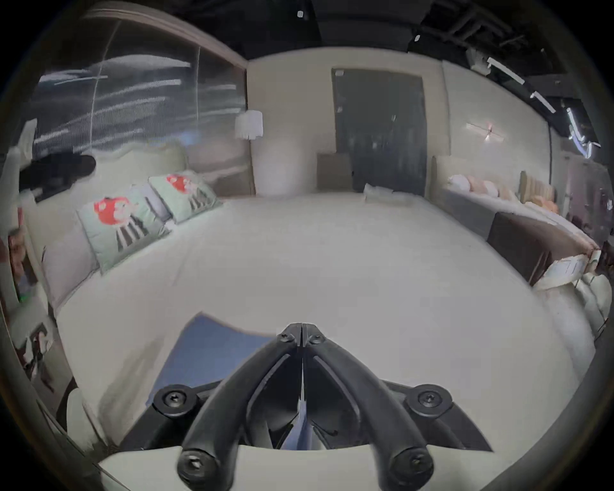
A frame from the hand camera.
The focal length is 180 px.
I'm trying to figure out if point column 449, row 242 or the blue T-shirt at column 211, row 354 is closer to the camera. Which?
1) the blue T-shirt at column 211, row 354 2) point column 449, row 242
1
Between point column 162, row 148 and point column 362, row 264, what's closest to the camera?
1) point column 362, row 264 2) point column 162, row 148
1
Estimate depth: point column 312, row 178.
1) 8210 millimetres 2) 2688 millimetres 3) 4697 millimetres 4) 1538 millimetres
2
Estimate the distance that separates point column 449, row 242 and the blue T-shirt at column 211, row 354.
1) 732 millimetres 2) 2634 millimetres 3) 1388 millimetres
1
